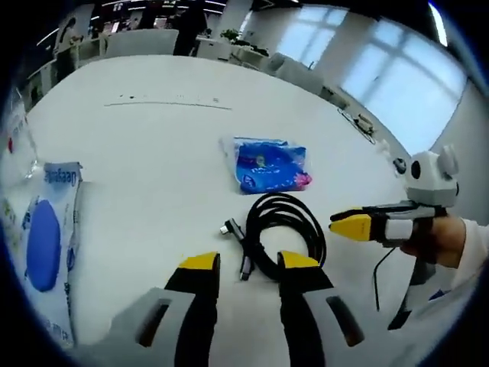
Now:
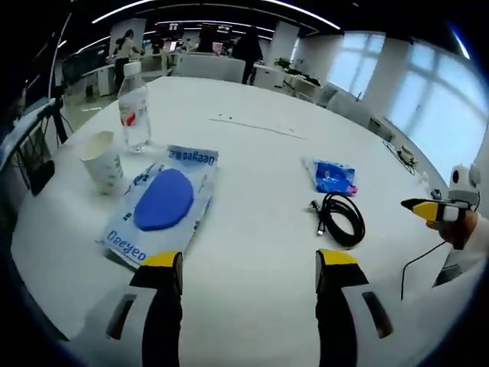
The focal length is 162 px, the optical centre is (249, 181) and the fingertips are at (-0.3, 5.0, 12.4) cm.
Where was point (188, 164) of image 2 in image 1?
[56, 189]
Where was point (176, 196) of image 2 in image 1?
[45, 245]
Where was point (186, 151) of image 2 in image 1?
[53, 168]
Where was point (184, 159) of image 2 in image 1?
[53, 181]
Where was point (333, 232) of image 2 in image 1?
[264, 269]
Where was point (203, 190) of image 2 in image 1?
[65, 230]
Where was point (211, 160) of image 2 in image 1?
[73, 178]
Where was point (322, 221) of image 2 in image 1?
[246, 255]
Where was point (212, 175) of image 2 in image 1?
[73, 202]
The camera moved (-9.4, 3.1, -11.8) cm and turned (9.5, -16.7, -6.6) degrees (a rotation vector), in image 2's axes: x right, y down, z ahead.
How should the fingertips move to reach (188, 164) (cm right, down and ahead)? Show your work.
Match in image 1: (56, 189)
Lens distortion: too large to triangulate
Depth by eye ≈ 26.2 cm
Right of the camera ≈ -10.4 cm
Down from the camera ≈ -2.9 cm
Offset = (right, down, depth) - fingertips = (-10.4, -2.9, 26.2) - (-0.3, 5.0, 12.4) = (-10.1, -7.9, 13.8) cm
Between the fingers? no
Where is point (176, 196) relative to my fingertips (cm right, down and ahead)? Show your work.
Match in image 1: (45, 245)
Lens distortion: too large to triangulate
Depth by eye ≈ 21.2 cm
Right of the camera ≈ -10.2 cm
Down from the camera ≈ 2.1 cm
Offset = (right, down, depth) - fingertips = (-10.2, 2.1, 21.2) - (-0.3, 5.0, 12.4) = (-9.9, -2.9, 8.8) cm
Between the fingers? no
